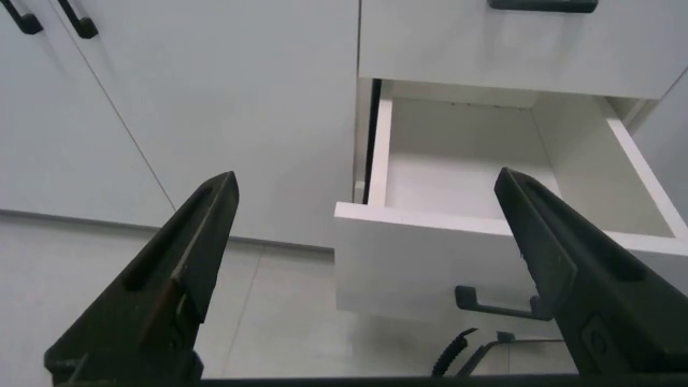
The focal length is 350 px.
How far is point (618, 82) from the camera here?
1.355 ft

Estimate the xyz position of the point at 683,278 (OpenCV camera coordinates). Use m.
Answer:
(0.312, 0.078, 0.316)

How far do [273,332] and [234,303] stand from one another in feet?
0.40

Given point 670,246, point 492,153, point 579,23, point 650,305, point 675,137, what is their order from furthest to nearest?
point 492,153
point 675,137
point 579,23
point 670,246
point 650,305

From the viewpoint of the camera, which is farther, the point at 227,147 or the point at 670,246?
the point at 227,147

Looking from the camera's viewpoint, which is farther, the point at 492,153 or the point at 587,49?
the point at 492,153

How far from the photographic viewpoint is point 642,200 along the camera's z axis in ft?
1.29

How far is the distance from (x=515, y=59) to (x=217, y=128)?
426 millimetres

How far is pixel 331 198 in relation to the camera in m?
0.65

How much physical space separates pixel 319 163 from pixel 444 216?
305 millimetres

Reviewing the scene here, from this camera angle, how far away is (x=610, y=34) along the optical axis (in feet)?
1.23

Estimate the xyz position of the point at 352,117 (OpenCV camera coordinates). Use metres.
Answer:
(0.016, -0.110, 0.508)

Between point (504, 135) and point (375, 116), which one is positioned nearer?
point (375, 116)

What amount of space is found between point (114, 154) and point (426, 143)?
22.08 inches

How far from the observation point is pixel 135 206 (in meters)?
0.75

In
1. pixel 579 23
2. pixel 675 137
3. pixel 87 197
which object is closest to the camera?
pixel 579 23

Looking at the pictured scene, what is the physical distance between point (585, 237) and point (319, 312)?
77.9 centimetres

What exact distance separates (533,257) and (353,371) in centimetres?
72.0

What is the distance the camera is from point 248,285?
86.2cm

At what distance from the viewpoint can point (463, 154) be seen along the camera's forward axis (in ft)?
2.03

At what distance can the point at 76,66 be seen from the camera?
499mm

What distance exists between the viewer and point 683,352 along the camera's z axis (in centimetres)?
6.2

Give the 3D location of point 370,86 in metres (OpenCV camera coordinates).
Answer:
(0.039, -0.143, 0.471)
